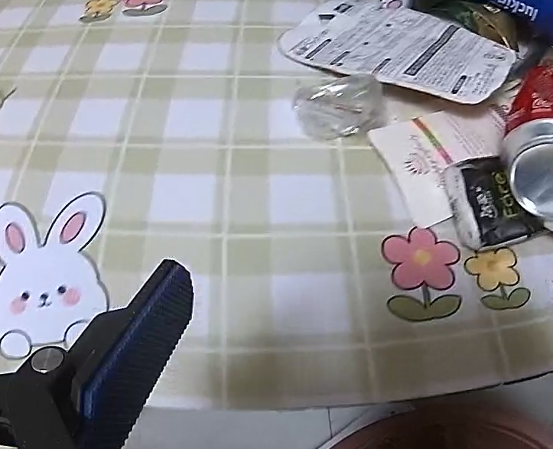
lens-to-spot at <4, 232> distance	24.0 centimeters.
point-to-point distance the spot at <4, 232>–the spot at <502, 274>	27.6 centimeters.
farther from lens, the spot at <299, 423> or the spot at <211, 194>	The spot at <299, 423>.
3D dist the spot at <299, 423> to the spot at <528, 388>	36.7 centimeters.
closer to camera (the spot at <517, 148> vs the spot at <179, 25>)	The spot at <517, 148>.
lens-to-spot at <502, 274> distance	23.1 centimeters.
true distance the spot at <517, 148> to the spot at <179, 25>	26.9 centimeters.
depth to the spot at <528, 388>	65.9 centimeters.
